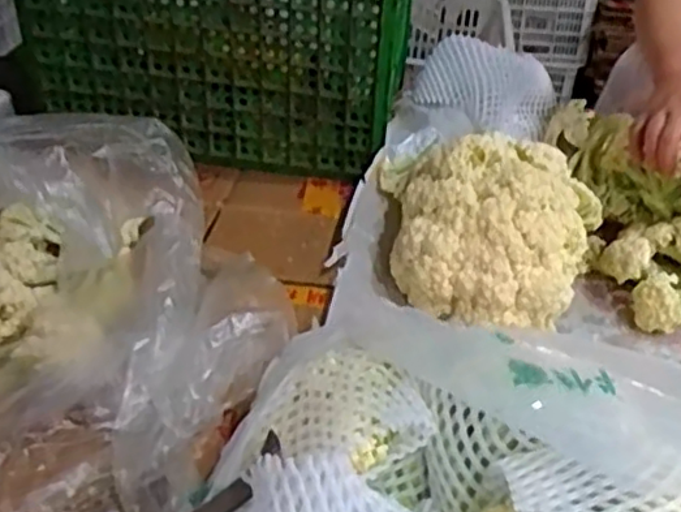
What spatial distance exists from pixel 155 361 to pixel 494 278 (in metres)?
0.345

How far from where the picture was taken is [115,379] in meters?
0.692

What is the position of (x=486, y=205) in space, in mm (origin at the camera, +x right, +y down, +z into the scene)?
(156, -54, 791)

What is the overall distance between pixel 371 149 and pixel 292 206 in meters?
0.140

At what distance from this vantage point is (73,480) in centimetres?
65.9

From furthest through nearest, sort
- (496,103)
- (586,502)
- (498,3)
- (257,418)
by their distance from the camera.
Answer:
(498,3) > (496,103) > (257,418) > (586,502)

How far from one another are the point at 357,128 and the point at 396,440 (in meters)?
0.593

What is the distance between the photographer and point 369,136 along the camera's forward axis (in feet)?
3.439

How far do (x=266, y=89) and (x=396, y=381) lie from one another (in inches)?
23.21

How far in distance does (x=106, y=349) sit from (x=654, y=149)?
2.073ft

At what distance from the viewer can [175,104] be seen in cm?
108.5

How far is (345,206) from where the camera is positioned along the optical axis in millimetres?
1005

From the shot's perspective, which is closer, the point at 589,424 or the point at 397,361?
the point at 589,424

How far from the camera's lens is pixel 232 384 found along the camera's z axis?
0.703 m

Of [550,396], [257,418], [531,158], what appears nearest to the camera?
[550,396]

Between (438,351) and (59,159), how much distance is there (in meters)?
0.375

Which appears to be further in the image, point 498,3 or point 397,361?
point 498,3

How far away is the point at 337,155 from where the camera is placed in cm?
107.0

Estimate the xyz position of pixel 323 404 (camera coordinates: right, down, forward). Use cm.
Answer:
(-1.2, 10.7, 55.5)

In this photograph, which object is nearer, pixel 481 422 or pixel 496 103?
pixel 481 422

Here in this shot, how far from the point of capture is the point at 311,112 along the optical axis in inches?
40.86

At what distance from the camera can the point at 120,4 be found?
1042 millimetres

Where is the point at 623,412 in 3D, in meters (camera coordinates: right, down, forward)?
(0.195, 0.107, 0.517)
